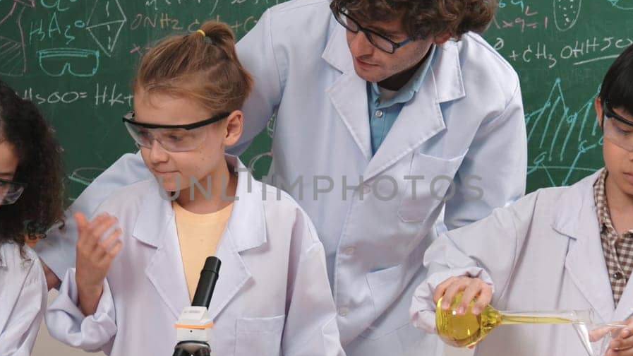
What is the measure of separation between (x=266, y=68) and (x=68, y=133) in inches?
50.6

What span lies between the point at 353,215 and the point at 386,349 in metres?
0.37

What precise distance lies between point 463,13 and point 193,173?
67 centimetres

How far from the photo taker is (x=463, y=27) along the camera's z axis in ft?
7.25

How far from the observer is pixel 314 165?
2.48 m

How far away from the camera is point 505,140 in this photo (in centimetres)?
248

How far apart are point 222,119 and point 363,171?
41 cm

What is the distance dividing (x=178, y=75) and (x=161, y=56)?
6 centimetres

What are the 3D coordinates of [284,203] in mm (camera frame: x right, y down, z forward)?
(-73, 58, 2258)

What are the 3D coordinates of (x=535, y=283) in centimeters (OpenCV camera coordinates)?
(47, 23, 215)

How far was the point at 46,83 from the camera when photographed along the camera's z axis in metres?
3.53

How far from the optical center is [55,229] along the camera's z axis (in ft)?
7.78

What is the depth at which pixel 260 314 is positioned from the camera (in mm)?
2166

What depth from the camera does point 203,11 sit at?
349 cm

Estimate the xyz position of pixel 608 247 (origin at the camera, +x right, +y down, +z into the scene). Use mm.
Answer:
(614, 146, 2111)

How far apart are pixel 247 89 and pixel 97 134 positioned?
52.8 inches

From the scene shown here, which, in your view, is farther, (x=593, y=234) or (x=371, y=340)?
(x=371, y=340)

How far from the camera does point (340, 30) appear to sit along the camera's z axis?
2.44 m

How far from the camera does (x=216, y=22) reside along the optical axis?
230cm
